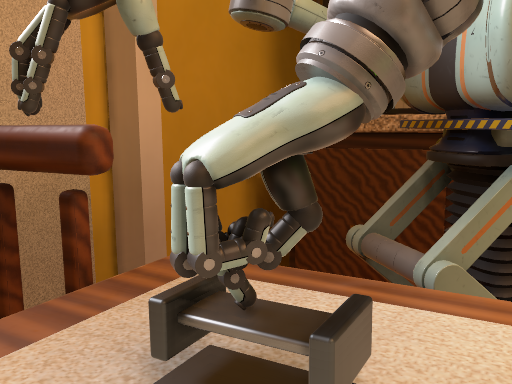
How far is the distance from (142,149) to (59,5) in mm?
1070

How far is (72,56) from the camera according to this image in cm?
116.0

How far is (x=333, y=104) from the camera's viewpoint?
0.810ft

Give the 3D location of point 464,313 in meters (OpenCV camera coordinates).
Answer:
(0.196, 0.114, 0.450)

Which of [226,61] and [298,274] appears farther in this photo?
[226,61]

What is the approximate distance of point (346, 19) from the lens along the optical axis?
0.262 m

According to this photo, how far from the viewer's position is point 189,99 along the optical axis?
1.819 meters

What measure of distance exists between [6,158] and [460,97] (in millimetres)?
631

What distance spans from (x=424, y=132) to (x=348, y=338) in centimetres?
151.3

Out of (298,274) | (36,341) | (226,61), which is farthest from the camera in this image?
(226,61)

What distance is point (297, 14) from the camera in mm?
758

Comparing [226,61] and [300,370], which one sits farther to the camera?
[226,61]

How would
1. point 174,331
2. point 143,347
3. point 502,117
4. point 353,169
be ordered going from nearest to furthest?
point 174,331 < point 143,347 < point 502,117 < point 353,169

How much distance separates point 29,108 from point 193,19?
5.049ft

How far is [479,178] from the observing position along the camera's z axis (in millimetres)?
735

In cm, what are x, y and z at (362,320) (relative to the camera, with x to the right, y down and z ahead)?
(6.2, 7.4, 27.6)

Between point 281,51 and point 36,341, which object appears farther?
point 281,51

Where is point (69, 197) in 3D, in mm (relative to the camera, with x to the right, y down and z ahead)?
(-225, 7, 578)

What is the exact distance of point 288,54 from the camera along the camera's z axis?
2518 mm

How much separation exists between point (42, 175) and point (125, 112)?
1.294ft

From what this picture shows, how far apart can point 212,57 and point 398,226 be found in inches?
52.13

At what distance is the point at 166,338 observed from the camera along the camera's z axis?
293 millimetres

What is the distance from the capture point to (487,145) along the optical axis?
694 mm
